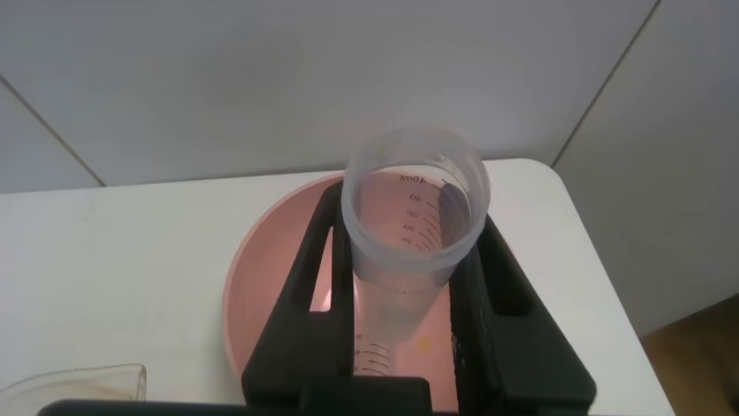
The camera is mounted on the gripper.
<question>Camera-to-surface at (313,119) range (cm)? Number only.</question>
<answer>27.6</answer>
<question>The surface at (213,349): less than 10 centimetres from camera? Yes or no?</question>
<answer>no</answer>
<question>what depth is the surface at (531,172) at
In cm, please. Number only.</question>
<answer>32.3</answer>
<question>depth of the surface at (540,34)
In cm, please. Number only.</question>
<answer>23.7</answer>
<question>What distance separates the surface at (84,47) from the camera (cm)? Number only.</question>
<answer>21.4</answer>
<question>The surface at (590,283) or the surface at (88,78), which one's closer?</question>
<answer>surface at (88,78)</answer>
